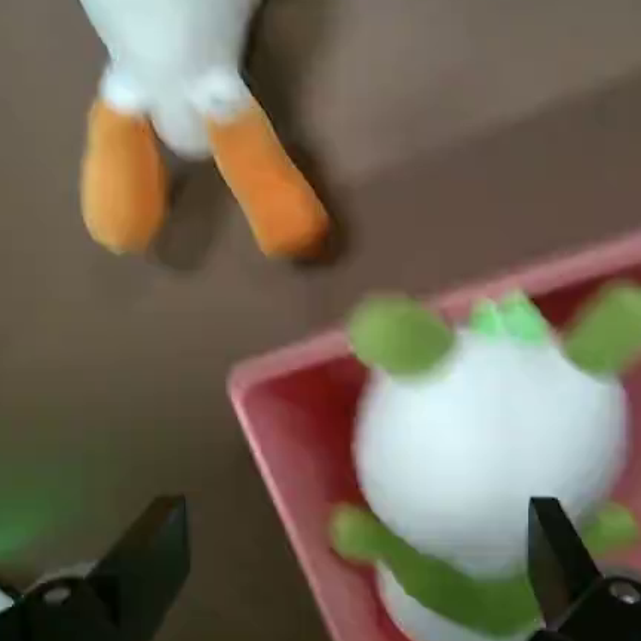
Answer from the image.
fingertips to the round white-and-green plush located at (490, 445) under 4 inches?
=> Yes
